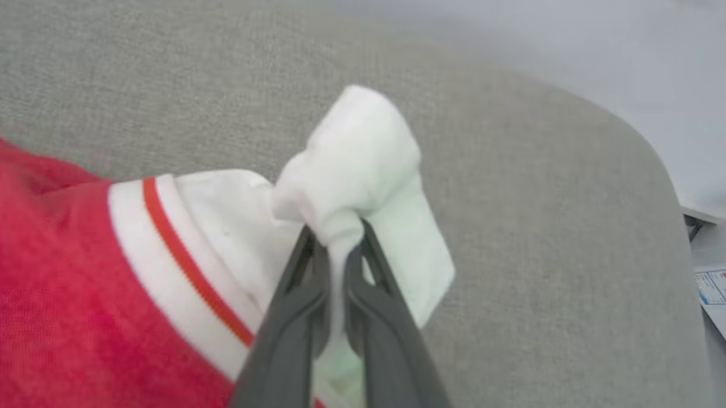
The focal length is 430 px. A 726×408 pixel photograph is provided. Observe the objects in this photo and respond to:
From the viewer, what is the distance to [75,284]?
13.0 cm

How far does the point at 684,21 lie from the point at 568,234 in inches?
11.82

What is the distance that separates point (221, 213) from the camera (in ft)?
0.486

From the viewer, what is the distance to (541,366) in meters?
0.217

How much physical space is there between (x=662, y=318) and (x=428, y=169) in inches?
7.12

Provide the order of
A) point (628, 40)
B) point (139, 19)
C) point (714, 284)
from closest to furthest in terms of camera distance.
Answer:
point (139, 19)
point (628, 40)
point (714, 284)

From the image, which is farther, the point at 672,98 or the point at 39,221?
the point at 672,98

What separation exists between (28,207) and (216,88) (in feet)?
0.313

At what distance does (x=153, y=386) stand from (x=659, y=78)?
560 mm

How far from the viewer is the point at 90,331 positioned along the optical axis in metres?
0.129

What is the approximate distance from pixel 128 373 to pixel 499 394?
0.161 metres

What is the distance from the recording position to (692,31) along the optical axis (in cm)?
41.6

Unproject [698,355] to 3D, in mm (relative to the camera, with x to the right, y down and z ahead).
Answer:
(216, 97, 279)

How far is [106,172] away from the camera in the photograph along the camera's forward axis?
161 millimetres

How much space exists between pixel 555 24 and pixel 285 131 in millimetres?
345

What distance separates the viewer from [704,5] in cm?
38.8

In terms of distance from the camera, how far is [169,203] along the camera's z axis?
145 mm

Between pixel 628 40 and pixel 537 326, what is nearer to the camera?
pixel 537 326

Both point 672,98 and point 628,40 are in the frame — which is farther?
point 672,98

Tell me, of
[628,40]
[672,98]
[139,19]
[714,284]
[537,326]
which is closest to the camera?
[139,19]

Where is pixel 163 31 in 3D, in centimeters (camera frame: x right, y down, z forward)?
(-9.6, -8.4, 19.6)

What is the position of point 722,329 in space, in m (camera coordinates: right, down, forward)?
(0.620, 0.217, 0.752)

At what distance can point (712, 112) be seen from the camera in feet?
1.719
